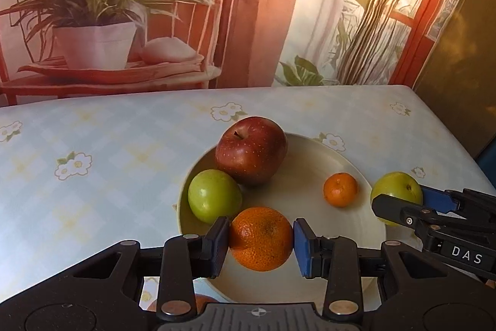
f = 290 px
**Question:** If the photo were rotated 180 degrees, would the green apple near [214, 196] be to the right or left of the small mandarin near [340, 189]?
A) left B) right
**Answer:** B

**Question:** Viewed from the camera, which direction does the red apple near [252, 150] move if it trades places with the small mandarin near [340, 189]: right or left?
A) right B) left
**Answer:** A

